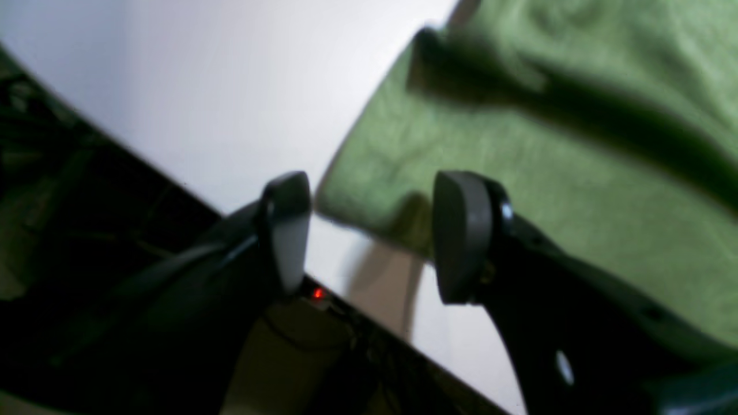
> How far are the spot at pixel 422,287 and the spot at pixel 605,215 from each other, in centimeters?
10.8
> Along the viewing direction, how far away is the spot at pixel 564,82, in centimeters?
15.1
> How far is the spot at pixel 422,287 from me, looking through this camera, in centimeters?
14.0
> From the camera's point of view, is the spot at pixel 692,183 more than 10 centimetres away? Answer yes or no.
Yes.
> What's the camera depth reading for the spot at pixel 158,148, in centimeters?
12.2
> Depth to the spot at pixel 170,49, please. Report lengths in centimeters.
12.3
> What distance is the spot at pixel 665,147 from the camera at, in centimeters?
16.4
